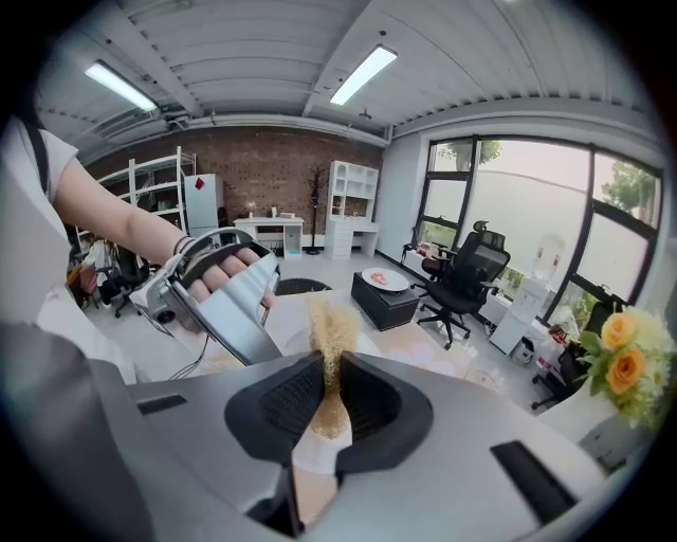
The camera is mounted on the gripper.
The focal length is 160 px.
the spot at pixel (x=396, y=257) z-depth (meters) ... 3.189
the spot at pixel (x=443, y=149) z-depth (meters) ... 2.063
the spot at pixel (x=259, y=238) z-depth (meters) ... 2.938
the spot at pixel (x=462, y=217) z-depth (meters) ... 2.030
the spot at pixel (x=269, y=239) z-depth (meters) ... 3.015
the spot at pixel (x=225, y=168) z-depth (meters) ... 2.268
